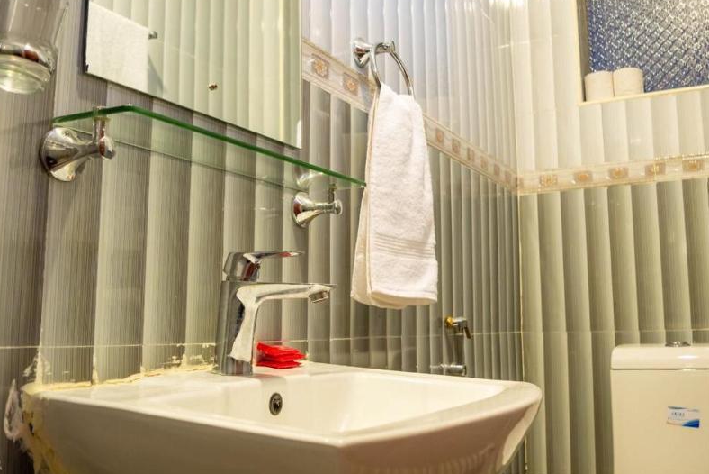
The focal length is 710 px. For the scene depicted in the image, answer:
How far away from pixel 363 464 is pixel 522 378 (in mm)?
2187

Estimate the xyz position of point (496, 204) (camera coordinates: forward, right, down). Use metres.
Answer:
(2.46, 0.50, -0.12)

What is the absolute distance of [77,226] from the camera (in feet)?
3.12

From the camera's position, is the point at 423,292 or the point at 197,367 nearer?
the point at 197,367

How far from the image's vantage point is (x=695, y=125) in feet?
8.17

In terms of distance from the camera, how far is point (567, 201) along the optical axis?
264 centimetres

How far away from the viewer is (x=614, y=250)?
2535 mm

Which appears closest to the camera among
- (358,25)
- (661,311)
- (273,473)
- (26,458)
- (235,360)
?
(273,473)

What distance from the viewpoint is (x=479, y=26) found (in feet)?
8.08

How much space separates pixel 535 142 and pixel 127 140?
6.69 feet

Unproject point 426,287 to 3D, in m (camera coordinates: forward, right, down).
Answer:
(1.55, 0.16, 0.11)

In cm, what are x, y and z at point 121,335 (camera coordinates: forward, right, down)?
(101, -33, 14)

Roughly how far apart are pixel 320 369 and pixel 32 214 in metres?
0.52

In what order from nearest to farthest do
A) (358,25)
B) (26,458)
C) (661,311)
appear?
(26,458)
(358,25)
(661,311)

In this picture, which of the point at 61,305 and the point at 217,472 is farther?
the point at 61,305

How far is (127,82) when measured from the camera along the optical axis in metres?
1.04

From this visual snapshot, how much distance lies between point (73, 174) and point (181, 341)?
1.01 feet

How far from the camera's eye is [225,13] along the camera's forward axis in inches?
49.9

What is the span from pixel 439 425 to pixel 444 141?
4.89 ft

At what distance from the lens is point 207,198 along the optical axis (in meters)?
1.19

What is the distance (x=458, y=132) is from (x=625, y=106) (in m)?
0.83

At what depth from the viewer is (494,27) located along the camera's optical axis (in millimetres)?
2637

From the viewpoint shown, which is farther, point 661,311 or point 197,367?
point 661,311
